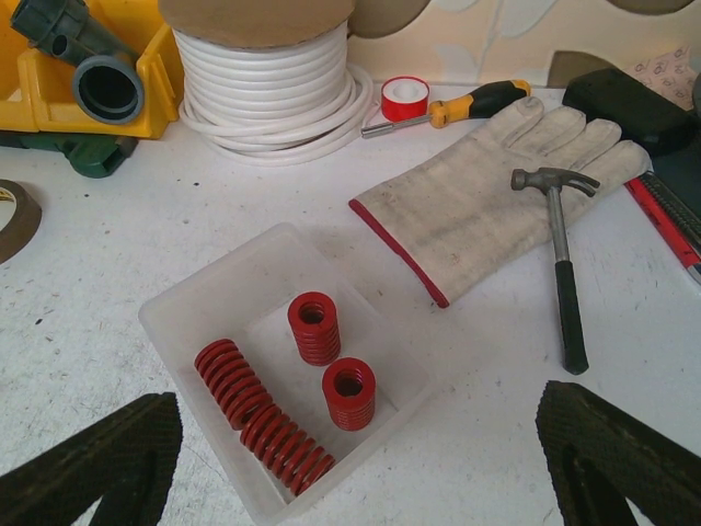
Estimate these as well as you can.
lateral correction for the hammer ... Right.
the glove sideways distance from gripper ... Right: 11.7 centimetres.
gripper advance to level with the hammer ... 21.0 centimetres.
fingers to the glove forward along the approach axis ... 27.7 centimetres.
